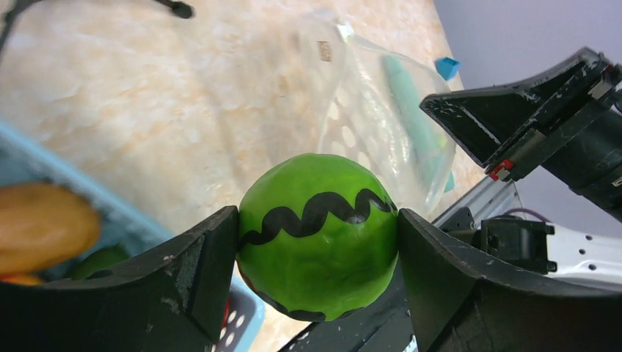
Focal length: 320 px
1. If I'm looking through this camera, how far away is the blue basket? Roughly is fine.
26 cm.
2. For my lab report, what is the width of the glossy round green fruit at (318,247)? Roughly is fine.
7 cm.
3. Please report the distance between the lens and the glossy round green fruit at (318,247). Roughly is fine.
12 cm.
